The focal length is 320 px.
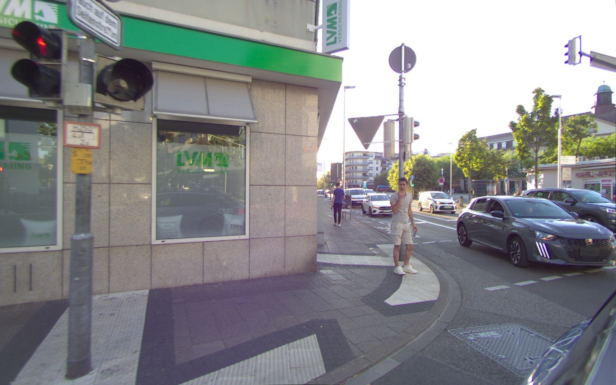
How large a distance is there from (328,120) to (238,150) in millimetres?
4277

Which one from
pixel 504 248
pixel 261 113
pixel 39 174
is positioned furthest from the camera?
pixel 504 248

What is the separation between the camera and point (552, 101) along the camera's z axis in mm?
20826

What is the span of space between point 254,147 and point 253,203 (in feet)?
2.99

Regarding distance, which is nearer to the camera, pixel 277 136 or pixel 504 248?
pixel 277 136

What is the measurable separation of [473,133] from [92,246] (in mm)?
32482

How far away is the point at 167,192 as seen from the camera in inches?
191

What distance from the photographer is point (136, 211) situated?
4.64 m

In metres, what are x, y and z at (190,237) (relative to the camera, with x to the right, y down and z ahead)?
(-1.77, 0.73, 4.96)

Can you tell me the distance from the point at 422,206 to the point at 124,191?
21.4 metres

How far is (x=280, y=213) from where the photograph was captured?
5.54 m

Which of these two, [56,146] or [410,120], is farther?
[410,120]

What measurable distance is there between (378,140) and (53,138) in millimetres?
5815

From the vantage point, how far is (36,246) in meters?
4.14

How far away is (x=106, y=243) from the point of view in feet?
14.7

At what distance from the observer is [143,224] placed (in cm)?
469

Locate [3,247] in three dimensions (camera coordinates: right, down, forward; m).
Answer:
(-3.80, 0.72, 4.03)

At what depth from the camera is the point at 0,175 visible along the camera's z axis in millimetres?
4019

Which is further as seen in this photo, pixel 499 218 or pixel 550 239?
pixel 499 218

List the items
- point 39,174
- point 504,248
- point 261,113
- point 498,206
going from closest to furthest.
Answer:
point 39,174 → point 261,113 → point 504,248 → point 498,206

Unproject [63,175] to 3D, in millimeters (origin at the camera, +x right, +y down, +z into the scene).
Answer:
(-3245, -170, 4303)

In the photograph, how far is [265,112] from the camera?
544 centimetres

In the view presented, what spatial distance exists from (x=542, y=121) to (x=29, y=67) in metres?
26.1
